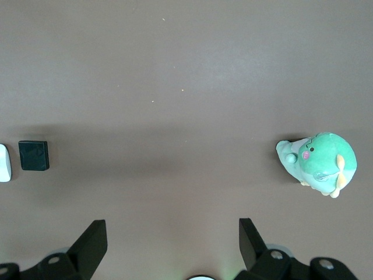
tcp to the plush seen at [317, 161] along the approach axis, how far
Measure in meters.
About 0.275 m.

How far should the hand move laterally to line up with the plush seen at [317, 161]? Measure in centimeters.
Right: 26.9 cm.

